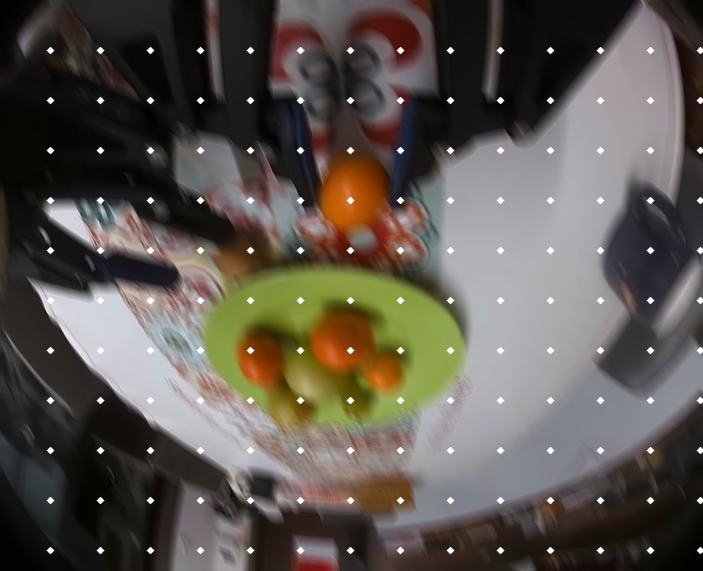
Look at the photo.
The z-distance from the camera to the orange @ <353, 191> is 102 millimeters.
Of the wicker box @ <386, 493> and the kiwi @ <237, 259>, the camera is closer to the kiwi.
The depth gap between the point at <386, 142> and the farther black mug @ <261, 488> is 445 millimeters.
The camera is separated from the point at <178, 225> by 98 millimeters.
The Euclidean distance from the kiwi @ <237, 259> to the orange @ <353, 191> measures 82 millimeters.
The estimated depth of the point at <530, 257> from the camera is 169 millimeters.
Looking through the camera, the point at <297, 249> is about 166 millimeters away.
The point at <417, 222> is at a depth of 155 millimeters.
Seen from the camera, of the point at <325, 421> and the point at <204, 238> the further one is the point at <325, 421>.
